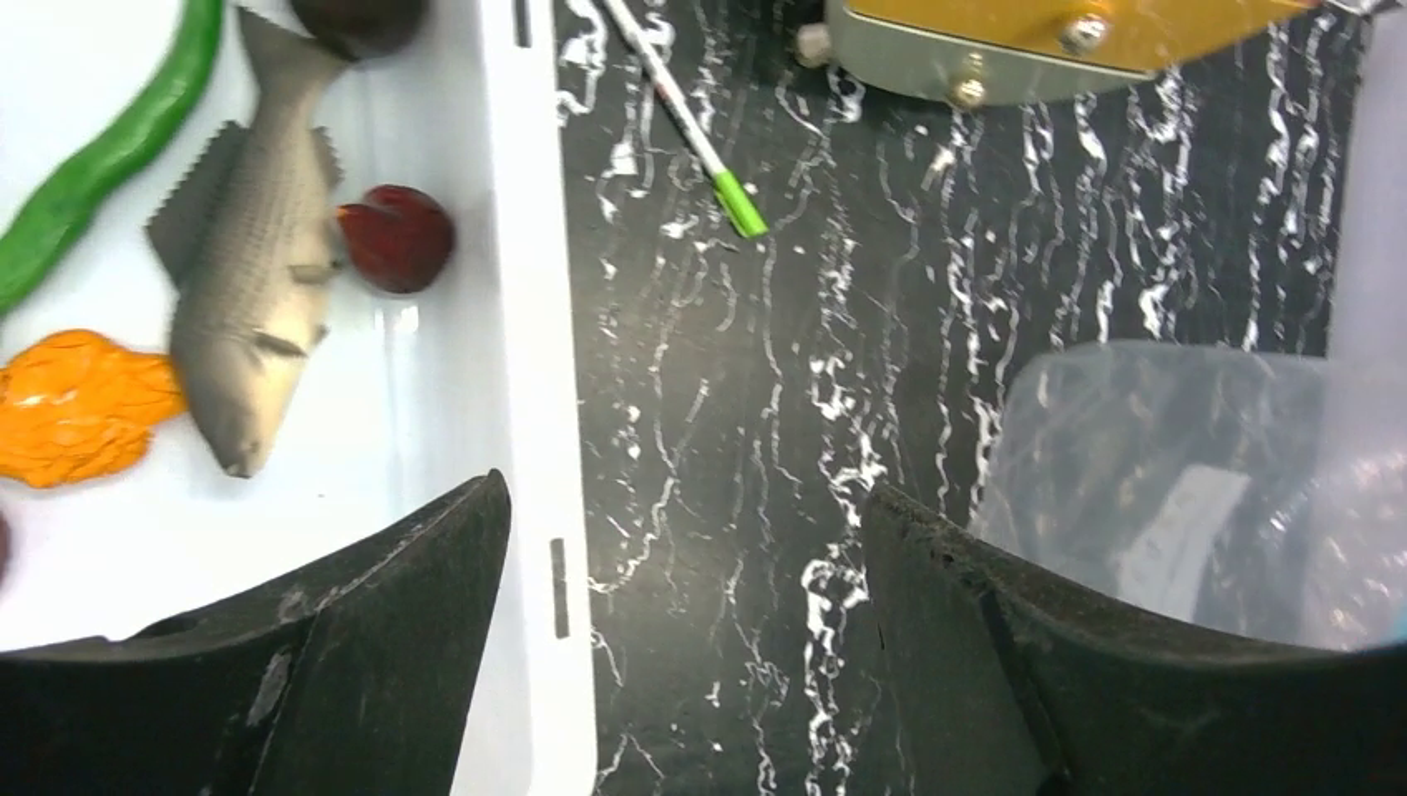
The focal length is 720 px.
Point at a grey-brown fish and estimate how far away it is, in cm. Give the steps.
Pixel: (241, 224)
Opposite edges: (186, 401), (331, 52)
Apparent size = √((331 − 186)² + (401 − 52)²) = 378 px
True size ≈ 17.2 cm
Depth = focal length × true size ÷ apparent size = 720 × 17.2 ÷ 378 = 32.8 cm
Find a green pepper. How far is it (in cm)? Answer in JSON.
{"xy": [50, 223], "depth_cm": 29.5}
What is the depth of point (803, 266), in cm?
44.8
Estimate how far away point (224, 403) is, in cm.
29.8
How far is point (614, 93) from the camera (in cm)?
39.9
